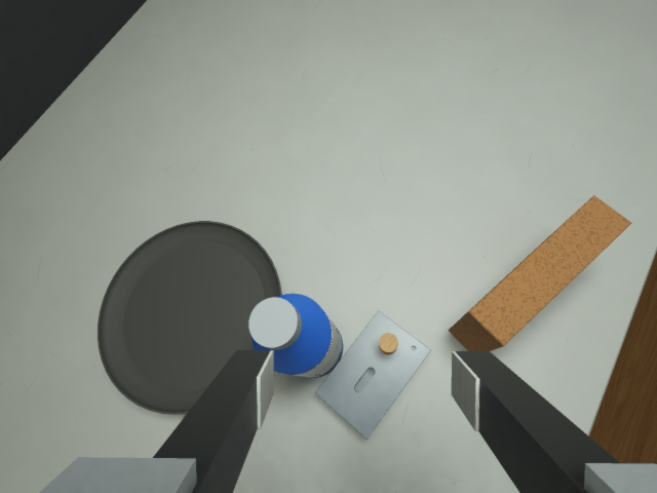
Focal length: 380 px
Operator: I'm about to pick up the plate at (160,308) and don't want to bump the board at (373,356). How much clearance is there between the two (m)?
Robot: 0.05m
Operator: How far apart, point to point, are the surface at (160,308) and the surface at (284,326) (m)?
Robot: 0.23m
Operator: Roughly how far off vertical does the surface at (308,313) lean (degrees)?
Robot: 27°
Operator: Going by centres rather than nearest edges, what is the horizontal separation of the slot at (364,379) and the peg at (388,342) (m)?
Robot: 0.04m
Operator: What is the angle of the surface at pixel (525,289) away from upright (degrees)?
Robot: 90°
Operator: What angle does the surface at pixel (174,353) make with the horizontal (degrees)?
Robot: 0°
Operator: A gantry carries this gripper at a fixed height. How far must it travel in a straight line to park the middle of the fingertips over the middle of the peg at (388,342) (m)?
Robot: 0.03m
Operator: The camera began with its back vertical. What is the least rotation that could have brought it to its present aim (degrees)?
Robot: 68°
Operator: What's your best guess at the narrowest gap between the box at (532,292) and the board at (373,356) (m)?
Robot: 0.03m
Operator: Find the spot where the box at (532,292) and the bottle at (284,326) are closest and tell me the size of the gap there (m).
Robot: 0.10m
